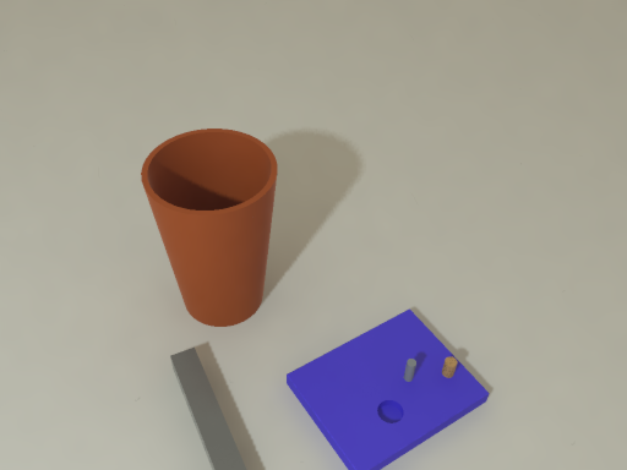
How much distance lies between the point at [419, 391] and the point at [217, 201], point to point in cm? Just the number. 15.0
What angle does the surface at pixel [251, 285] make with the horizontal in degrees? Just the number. 84
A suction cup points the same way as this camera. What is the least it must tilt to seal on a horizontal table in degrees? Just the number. 45
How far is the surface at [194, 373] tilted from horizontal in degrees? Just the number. 0
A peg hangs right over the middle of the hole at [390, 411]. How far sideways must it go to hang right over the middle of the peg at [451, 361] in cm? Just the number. 3.9
